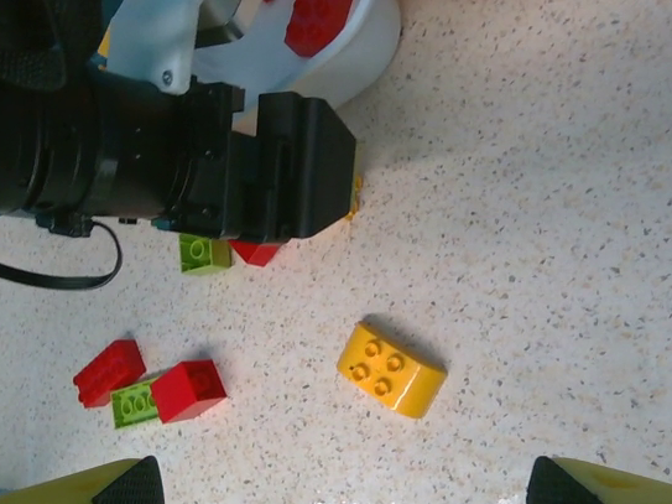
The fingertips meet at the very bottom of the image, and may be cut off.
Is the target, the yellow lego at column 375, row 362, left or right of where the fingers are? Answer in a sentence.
From the hand's current position, the yellow lego at column 375, row 362 is to the right.

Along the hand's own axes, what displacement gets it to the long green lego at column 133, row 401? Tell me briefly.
It's 6.7in left, 6.9in down and 9.8in forward.

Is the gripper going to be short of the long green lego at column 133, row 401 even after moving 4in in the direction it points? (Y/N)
Y.

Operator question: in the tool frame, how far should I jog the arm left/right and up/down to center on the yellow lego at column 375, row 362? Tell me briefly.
Go 0.8in right and 3.3in down.

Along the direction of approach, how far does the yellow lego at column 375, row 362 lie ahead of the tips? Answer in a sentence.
Depth-wise, along the approach, the yellow lego at column 375, row 362 lies in front of the fingers by 6.7in.

